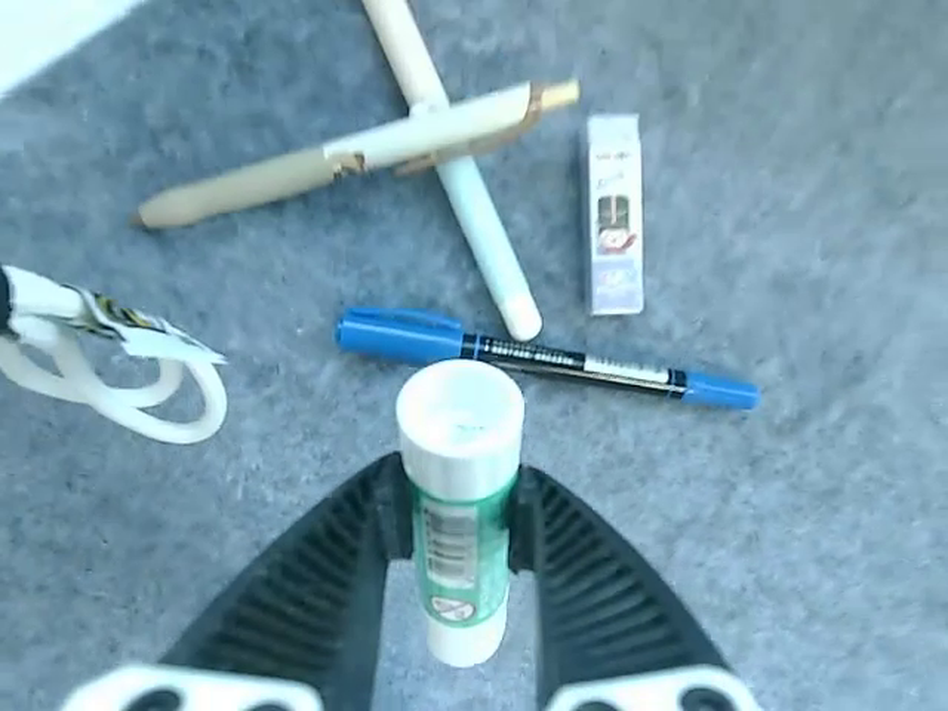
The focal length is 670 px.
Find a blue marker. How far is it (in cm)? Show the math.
Pixel: (548, 357)
Opposite edges: (340, 321), (755, 406)
Size in pixels = √((755 − 340)² + (406 − 321)²) = 424 px
Physical size ≈ 13.9 cm
Distance from the camera = focal length × physical size ÷ size in pixels = 670 × 13.9 ÷ 424 = 22.0 cm
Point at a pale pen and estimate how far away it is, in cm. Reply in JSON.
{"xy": [471, 208], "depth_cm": 21.0}
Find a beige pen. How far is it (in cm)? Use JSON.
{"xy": [357, 156], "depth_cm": 19.7}
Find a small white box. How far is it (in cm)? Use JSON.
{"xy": [615, 215], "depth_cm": 20.7}
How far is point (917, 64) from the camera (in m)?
0.22
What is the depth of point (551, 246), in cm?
22.2
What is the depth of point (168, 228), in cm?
21.4
